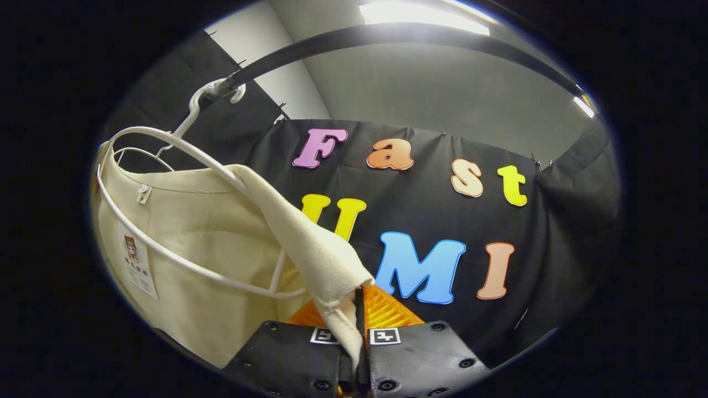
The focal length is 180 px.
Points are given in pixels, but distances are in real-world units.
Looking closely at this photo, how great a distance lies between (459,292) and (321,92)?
8.899ft

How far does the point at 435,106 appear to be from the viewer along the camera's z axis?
5.360 feet

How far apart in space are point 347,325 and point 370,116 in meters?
2.54

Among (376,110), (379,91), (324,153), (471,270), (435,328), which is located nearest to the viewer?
(435,328)

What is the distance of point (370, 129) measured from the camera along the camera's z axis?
3.010 ft

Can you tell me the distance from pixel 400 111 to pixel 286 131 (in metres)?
1.55

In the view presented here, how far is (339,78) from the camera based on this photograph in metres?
1.66

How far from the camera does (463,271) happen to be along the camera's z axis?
0.53 m

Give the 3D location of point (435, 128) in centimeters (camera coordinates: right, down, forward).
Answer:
(103.3, -109.9, 193.5)

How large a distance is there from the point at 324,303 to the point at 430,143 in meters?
0.94

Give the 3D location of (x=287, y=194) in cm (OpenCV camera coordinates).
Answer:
(-32.2, -4.7, 79.3)

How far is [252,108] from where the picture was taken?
877 mm

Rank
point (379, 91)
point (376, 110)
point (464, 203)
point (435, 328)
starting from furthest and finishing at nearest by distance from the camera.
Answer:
point (376, 110) > point (379, 91) > point (464, 203) > point (435, 328)

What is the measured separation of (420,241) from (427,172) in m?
0.35

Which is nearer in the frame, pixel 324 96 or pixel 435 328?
pixel 435 328

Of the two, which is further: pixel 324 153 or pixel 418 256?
pixel 324 153

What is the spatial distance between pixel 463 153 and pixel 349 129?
0.65 metres

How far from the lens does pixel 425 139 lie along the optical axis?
839mm

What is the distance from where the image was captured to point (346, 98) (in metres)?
1.96

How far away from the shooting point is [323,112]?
2.15 metres

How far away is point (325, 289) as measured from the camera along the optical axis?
0.284 ft

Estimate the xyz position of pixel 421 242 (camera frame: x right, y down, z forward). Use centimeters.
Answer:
(24.5, 16.8, 61.0)
